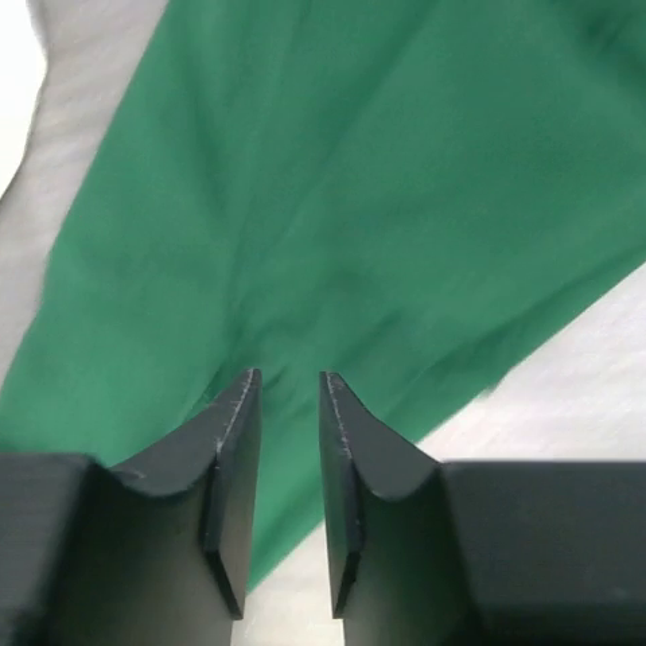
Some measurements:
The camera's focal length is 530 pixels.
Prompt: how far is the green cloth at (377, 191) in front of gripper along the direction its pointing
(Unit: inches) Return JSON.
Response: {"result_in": 4.5}

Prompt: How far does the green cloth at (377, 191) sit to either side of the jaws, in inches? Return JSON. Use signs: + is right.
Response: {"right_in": 1.5}

